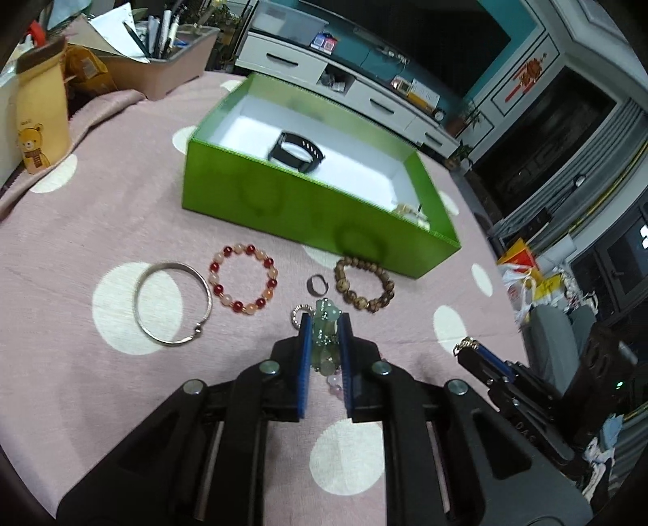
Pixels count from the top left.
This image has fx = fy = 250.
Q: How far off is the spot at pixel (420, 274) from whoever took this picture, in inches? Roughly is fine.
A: The spot at pixel (420, 274) lies at roughly 11 inches from the camera.
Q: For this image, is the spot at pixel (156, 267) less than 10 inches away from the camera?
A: yes
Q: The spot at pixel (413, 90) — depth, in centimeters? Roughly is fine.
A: The estimated depth of the spot at pixel (413, 90) from the camera is 175 centimeters.
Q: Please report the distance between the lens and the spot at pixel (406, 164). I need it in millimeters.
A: The estimated depth of the spot at pixel (406, 164) from the camera is 373 millimeters.
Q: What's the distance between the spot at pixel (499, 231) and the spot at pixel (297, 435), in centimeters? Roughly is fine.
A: Measured in 3D, the distance from the spot at pixel (499, 231) to the spot at pixel (297, 435) is 256 centimeters.
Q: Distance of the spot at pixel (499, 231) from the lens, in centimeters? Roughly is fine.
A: The spot at pixel (499, 231) has a depth from the camera of 199 centimeters.
